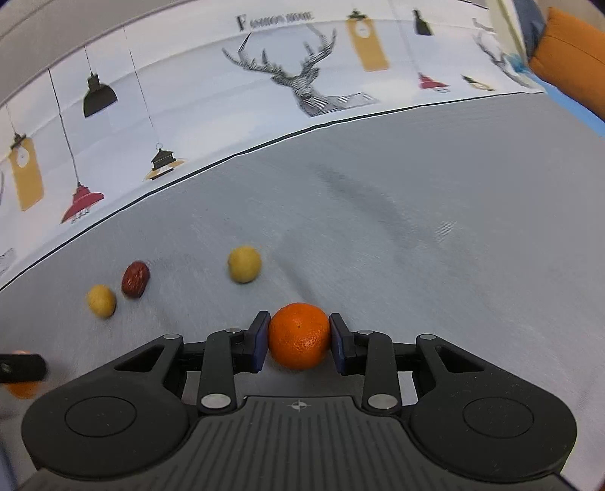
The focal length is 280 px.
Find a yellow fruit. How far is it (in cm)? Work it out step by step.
Pixel: (244, 261)
Opposite edges: (241, 246), (248, 281)
Apparent span = √((248 - 241)² + (281 - 246)²) = 36 px
Real span ≈ 2.6 cm
Depth = focal length × real span / apparent span = 280 × 2.6 / 36 = 20.2 cm
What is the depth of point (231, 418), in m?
0.051
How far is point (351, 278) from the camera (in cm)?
19.1
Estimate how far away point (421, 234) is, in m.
0.207
